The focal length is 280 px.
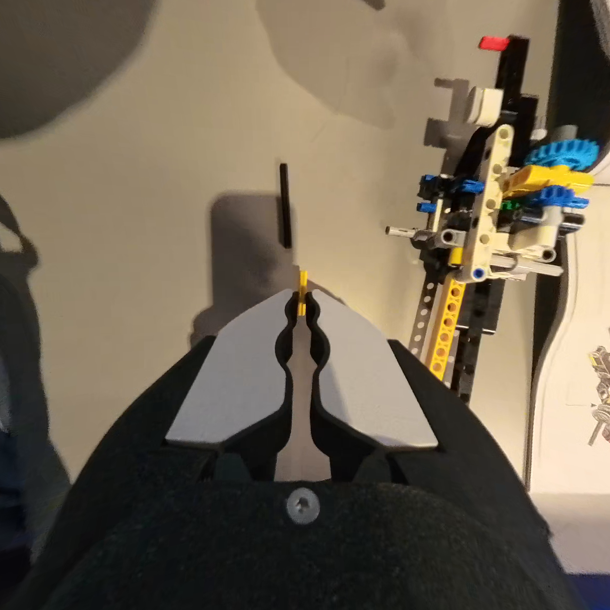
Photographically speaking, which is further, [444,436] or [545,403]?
[545,403]

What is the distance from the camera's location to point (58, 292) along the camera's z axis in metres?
0.161

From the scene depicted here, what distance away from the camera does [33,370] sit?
16.1 cm

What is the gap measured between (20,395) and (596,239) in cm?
33.8

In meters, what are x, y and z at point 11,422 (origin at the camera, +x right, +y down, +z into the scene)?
(-0.172, 0.069, 0.161)

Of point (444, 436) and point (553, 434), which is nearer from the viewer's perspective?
point (444, 436)

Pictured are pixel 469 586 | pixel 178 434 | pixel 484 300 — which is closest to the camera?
pixel 469 586

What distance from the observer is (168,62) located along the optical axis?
6.31 inches

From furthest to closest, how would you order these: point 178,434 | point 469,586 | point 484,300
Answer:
point 484,300 → point 178,434 → point 469,586

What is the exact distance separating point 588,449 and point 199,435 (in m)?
0.236

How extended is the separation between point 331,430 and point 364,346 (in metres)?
0.032

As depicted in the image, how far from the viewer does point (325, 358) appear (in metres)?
0.089

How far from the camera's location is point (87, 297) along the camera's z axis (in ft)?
0.531

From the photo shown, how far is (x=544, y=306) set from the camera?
0.172m

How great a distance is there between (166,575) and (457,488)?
0.054 meters

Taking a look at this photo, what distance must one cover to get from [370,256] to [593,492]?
20.4cm

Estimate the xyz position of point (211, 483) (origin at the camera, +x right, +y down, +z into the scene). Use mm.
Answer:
(-18, 34, 52)

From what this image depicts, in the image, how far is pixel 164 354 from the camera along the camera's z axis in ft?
0.540

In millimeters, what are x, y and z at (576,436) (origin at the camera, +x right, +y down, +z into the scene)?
(168, 82, 173)

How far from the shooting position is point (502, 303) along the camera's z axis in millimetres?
171

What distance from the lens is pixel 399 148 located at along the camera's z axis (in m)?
0.167

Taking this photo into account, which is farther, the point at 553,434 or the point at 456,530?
the point at 553,434

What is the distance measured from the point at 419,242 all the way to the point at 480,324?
0.189 ft
